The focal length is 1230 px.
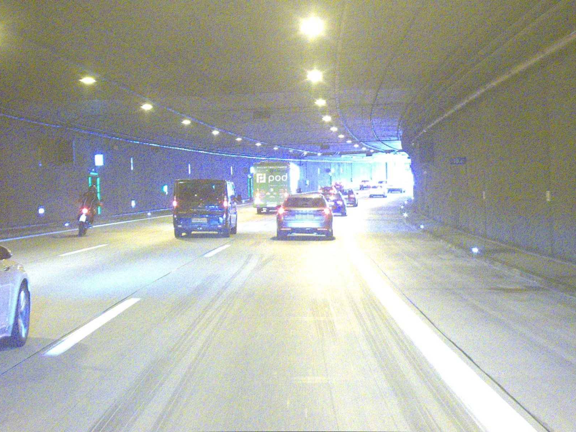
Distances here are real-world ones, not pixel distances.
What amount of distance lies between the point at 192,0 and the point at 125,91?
20109 mm

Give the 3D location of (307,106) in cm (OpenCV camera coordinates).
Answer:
(88, -478, 5402)

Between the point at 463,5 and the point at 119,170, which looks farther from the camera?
the point at 119,170

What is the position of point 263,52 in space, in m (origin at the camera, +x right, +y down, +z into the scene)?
(-0.63, -4.23, 32.11)

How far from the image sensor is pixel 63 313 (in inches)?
602

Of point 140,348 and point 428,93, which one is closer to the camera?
point 140,348

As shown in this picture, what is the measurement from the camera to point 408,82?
140ft

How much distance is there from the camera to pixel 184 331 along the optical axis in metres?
13.7

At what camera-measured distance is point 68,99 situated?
4546 cm

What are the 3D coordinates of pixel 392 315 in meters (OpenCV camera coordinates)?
(1.31, 1.24, 15.39)

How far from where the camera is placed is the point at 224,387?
31.7ft

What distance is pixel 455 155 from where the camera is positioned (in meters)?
46.2

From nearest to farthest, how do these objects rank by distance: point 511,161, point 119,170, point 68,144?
1. point 511,161
2. point 68,144
3. point 119,170

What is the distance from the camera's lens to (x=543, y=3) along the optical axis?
24.6 meters

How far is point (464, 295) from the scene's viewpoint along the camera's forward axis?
60.8 feet

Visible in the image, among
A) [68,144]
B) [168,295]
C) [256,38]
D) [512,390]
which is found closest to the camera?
[512,390]

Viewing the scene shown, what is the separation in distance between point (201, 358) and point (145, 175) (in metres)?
59.3

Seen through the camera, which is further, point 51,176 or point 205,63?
point 51,176

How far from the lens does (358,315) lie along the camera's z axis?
15.3m

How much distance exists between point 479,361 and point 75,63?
78.1 ft

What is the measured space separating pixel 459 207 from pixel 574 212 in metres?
22.4

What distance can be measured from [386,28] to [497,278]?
8.12 m

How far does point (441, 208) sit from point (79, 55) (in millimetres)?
28971
